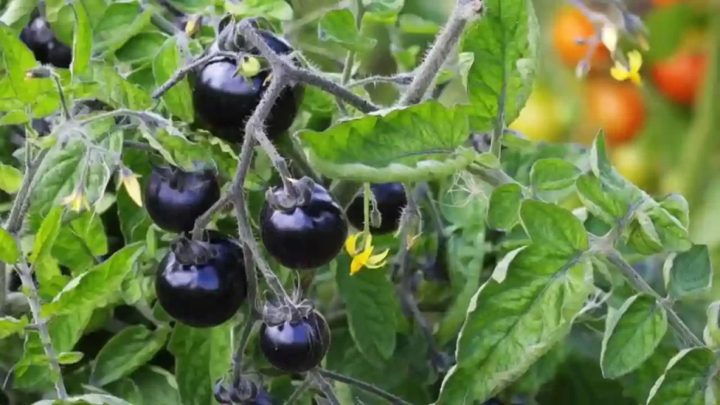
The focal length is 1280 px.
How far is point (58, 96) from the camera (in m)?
0.529
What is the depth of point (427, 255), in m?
0.679
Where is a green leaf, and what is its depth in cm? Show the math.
Location: (392, 145)
Endpoints: (307, 152), (466, 138)
Size in the image = √((466 − 307)² + (152 − 138)²) = 160 px
Physical size ≈ 6.2 cm
Depth = focal length × physical size ÷ size in the image = 1280 × 6.2 ÷ 160 = 49.6 cm
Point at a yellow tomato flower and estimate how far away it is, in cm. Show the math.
Location: (363, 254)
Endpoints: (345, 240), (382, 266)
Size in the image = √((382 − 345)² + (266 − 240)²) = 45 px
Physical size ≈ 1.9 cm
Depth = focal length × physical size ÷ size in the image = 1280 × 1.9 ÷ 45 = 54.0 cm
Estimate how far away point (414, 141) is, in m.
0.508
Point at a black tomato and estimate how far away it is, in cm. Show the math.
Location: (242, 96)
Endpoints: (192, 101), (301, 89)
Size in the image = √((301 − 192)² + (101 − 89)²) = 110 px
Physical size ≈ 4.8 cm
Depth = focal length × physical size ÷ size in the image = 1280 × 4.8 ÷ 110 = 55.9 cm
